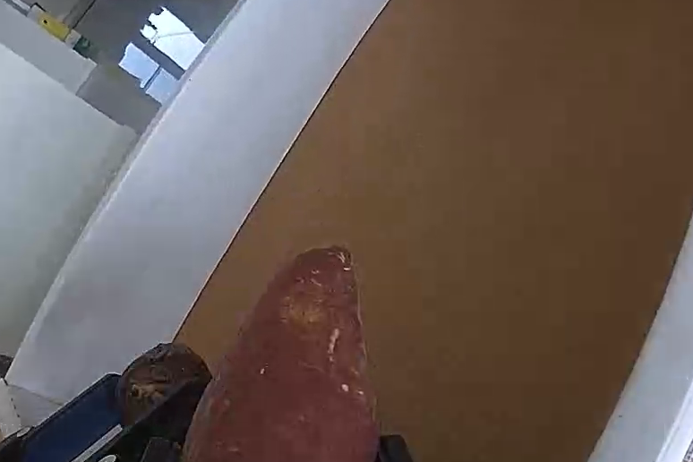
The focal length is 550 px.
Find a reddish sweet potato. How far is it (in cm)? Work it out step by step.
Location: (281, 440)
Edges: (190, 429), (372, 459)
Apparent size = √((372 − 190)² + (459 − 429)²) = 184 px
Actual size ≈ 3.7 cm
Distance from the camera = focal length × actual size ÷ apparent size = 550 × 3.7 ÷ 184 = 11.1 cm
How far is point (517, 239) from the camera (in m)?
0.228
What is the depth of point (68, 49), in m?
2.816
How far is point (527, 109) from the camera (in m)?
0.249
